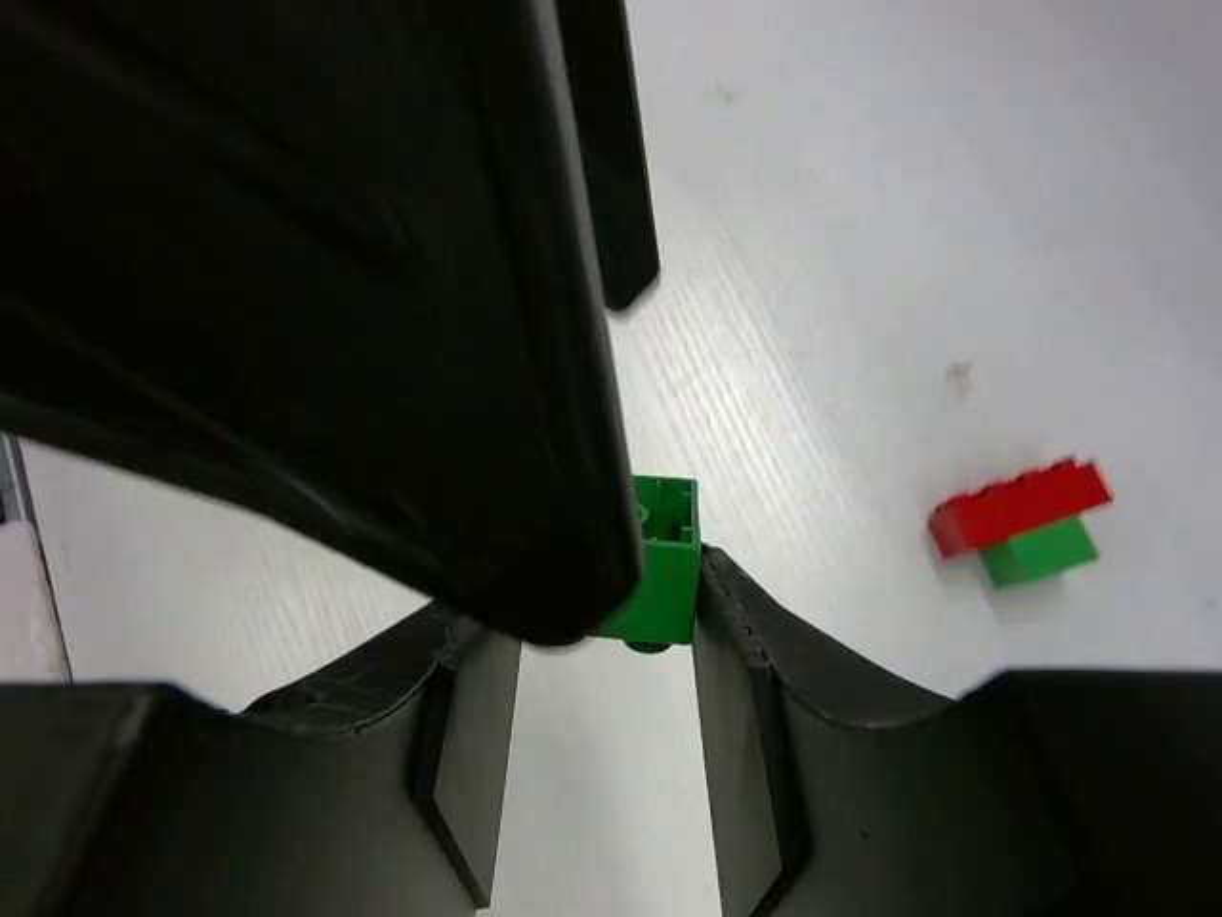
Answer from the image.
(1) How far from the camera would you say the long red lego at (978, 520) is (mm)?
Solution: ~304 millimetres
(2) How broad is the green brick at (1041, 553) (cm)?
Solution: ~1.8 centimetres
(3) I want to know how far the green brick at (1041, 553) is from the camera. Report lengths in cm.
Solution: ~29.9 centimetres
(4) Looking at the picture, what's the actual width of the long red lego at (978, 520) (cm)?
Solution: ~2.1 centimetres
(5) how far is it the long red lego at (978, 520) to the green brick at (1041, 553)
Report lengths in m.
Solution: ~0.027 metres
